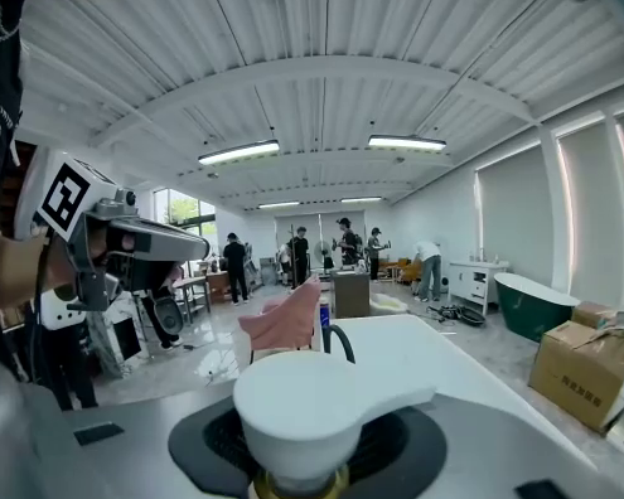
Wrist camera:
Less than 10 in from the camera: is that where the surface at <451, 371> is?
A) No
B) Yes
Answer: A) No
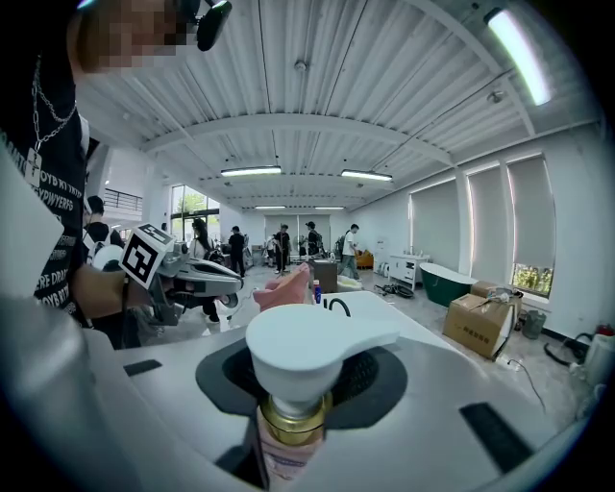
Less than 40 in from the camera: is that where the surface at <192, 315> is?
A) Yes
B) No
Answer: B) No
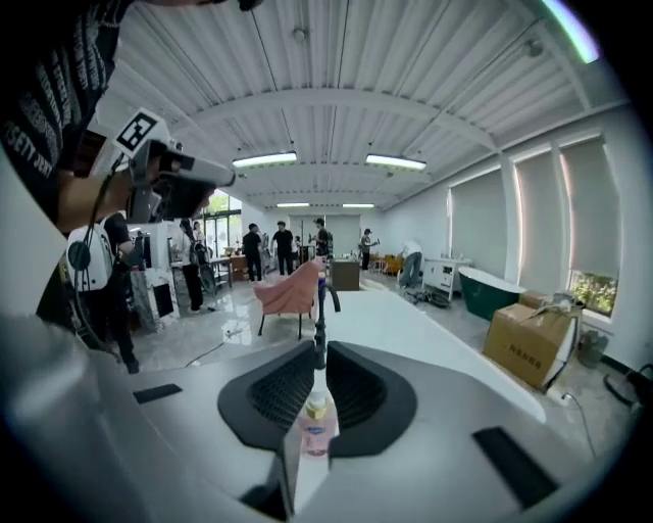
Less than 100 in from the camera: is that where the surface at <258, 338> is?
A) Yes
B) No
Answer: A) Yes
